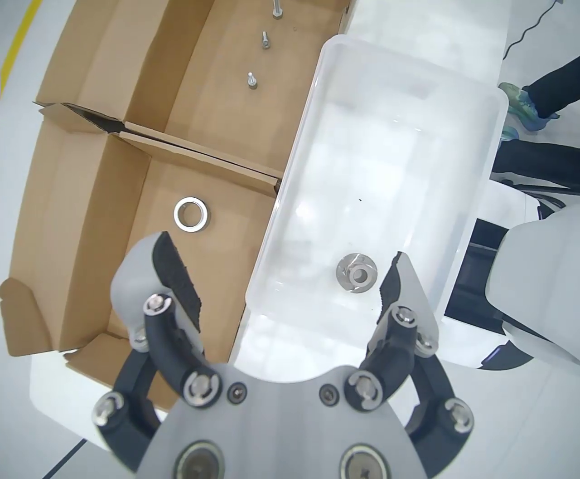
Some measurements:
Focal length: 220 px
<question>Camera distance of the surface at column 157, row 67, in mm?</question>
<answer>265 mm</answer>
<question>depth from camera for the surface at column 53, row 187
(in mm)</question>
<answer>358 mm</answer>
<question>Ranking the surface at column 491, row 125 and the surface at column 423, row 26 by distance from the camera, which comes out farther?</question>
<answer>the surface at column 423, row 26</answer>
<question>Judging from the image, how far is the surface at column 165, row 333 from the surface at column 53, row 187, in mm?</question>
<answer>485 mm</answer>
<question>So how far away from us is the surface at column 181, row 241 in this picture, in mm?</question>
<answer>321 mm</answer>
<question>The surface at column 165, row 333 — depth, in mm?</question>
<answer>72 mm</answer>
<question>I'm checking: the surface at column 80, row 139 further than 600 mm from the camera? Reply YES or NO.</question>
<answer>NO</answer>
